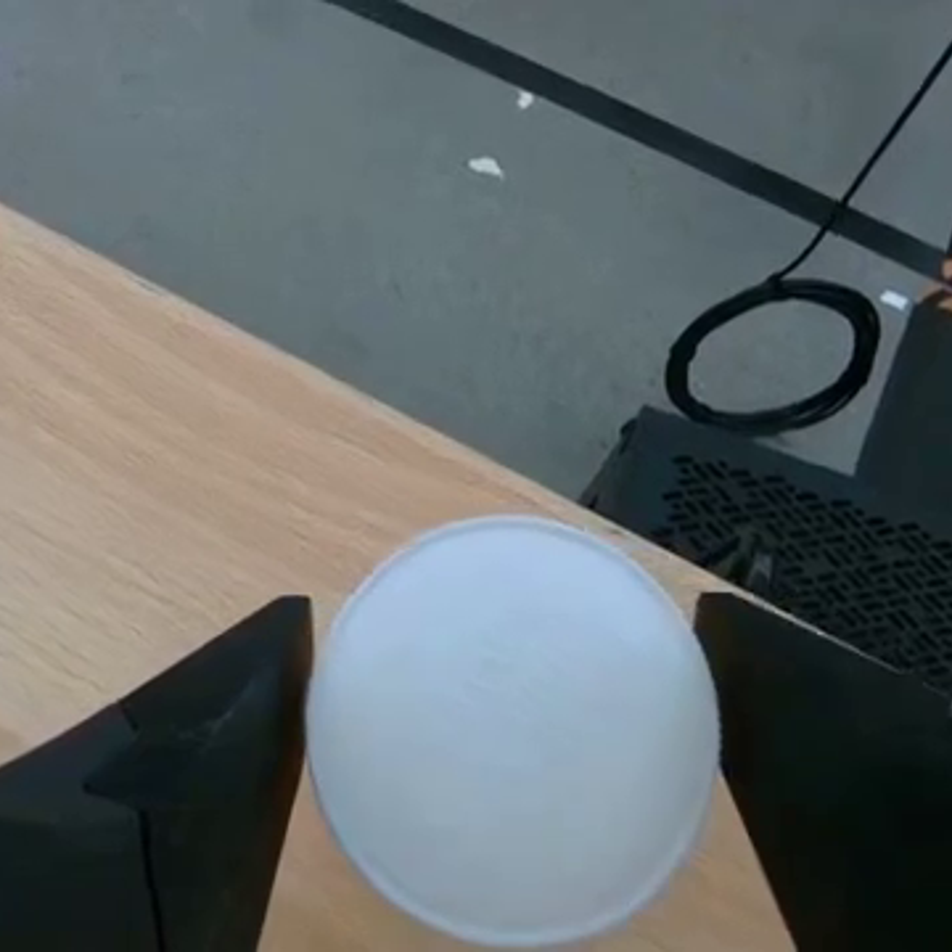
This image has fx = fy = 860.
gripper aperture needed for the white cap? Roughly is fine.
About 42 millimetres.
For this image, determine the depth of the white cap. Roughly is fine.
It's about 87 millimetres away.
